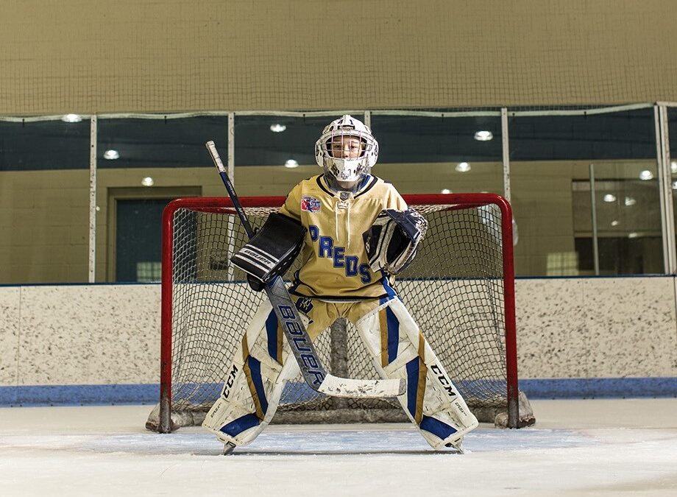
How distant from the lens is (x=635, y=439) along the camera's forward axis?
2914mm

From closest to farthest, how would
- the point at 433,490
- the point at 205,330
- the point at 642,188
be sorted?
the point at 433,490 < the point at 205,330 < the point at 642,188

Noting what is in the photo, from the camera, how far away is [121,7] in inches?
246

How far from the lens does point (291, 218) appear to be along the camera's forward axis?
8.77ft

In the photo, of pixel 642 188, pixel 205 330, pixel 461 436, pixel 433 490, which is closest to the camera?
pixel 433 490

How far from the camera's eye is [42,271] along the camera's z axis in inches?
218

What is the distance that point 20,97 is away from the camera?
6.02 m

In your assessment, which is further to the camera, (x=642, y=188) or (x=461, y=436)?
(x=642, y=188)

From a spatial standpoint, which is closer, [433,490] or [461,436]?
[433,490]

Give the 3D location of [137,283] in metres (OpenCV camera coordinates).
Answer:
(-1.17, 0.20, 5.07)

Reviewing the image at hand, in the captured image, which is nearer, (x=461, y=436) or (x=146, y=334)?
(x=461, y=436)

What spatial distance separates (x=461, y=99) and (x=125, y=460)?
13.5 ft

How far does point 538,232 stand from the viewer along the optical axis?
5.69m

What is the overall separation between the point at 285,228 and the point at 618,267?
3.42m

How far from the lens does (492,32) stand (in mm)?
6145

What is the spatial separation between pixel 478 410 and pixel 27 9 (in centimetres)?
447

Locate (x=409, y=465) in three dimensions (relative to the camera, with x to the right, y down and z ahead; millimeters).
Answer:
(186, 569, 2275)

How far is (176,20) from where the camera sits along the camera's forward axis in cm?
619

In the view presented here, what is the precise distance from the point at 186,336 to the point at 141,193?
173 centimetres

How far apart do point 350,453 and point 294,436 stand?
0.69 m

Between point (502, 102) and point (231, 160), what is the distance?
1.91 meters

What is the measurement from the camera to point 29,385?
16.3 ft

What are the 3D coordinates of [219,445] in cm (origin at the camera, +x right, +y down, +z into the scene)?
(-40, 66, 289)
